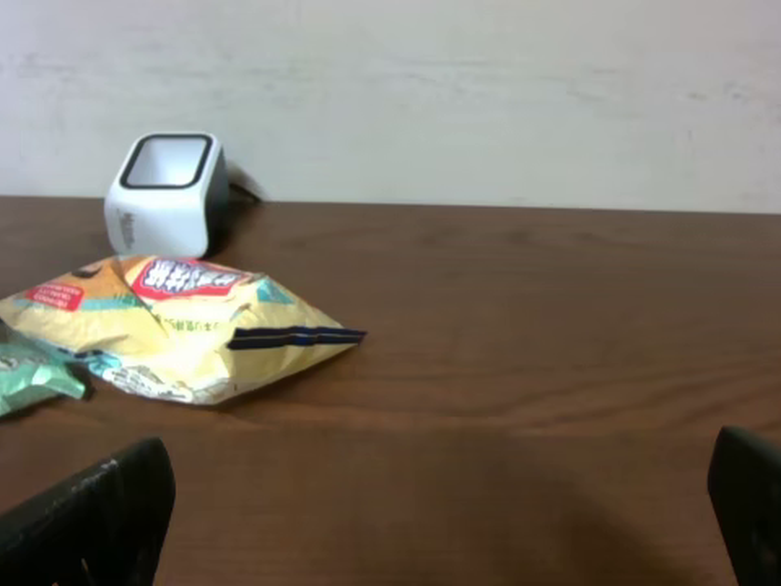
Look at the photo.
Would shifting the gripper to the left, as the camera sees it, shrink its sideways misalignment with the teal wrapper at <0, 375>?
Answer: Yes
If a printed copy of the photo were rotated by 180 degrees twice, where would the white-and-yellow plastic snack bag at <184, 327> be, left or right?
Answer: Left
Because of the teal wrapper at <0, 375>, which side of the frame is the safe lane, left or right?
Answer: Right
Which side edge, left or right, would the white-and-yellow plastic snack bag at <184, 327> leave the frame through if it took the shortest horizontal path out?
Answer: Left
